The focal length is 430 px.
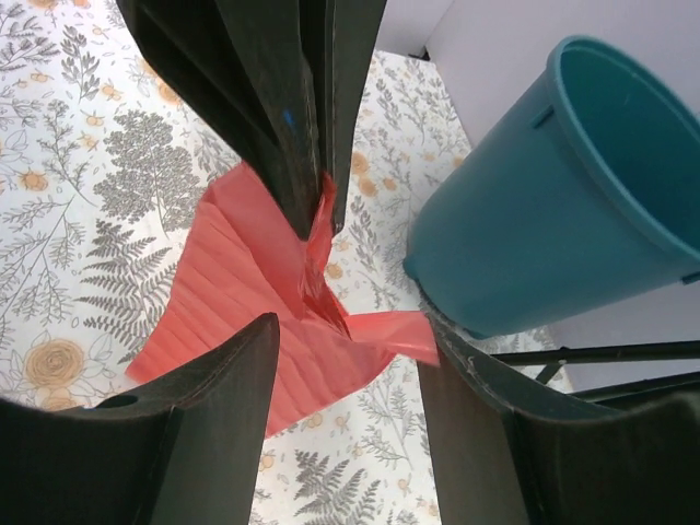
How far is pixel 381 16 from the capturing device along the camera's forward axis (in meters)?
0.101

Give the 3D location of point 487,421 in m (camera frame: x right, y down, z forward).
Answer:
(0.023, 0.026, 0.071)

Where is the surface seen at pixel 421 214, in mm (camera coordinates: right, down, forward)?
(87, -64, 523)

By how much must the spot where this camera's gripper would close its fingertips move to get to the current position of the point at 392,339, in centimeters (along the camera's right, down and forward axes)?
(1.3, 0.0, -3.2)

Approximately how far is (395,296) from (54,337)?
0.344m

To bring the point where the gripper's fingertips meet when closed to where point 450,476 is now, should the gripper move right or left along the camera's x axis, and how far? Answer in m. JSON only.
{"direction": "right", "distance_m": 0.024}

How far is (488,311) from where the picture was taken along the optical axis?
466 millimetres

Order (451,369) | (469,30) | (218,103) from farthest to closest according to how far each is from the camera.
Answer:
(469,30) > (218,103) > (451,369)

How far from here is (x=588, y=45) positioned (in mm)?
399

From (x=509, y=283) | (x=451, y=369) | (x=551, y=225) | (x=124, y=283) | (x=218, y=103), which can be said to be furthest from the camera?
(x=509, y=283)

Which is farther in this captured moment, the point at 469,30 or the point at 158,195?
the point at 469,30

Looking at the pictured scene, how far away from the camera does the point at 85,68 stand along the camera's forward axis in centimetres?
46.9

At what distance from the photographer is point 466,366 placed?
0.095 meters

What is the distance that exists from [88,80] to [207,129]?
13.1cm

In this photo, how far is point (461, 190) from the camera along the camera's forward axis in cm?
44.3

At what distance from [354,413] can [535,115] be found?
321 mm

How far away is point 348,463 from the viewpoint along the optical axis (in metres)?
0.410

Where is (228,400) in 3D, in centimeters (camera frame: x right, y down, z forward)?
(-2.5, 2.7, 8.7)

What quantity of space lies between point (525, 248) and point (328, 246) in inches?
11.67

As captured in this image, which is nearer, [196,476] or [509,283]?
[196,476]

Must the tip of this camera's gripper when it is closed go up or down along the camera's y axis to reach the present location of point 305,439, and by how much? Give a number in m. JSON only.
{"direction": "down", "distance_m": 0.142}

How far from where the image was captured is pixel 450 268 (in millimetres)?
468

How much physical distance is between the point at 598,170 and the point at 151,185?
1.337 feet

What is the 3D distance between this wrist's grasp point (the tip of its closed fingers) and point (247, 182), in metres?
0.064

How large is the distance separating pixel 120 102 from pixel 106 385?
12.12 inches

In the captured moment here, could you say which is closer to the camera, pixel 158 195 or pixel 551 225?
pixel 551 225

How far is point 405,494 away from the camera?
421 millimetres
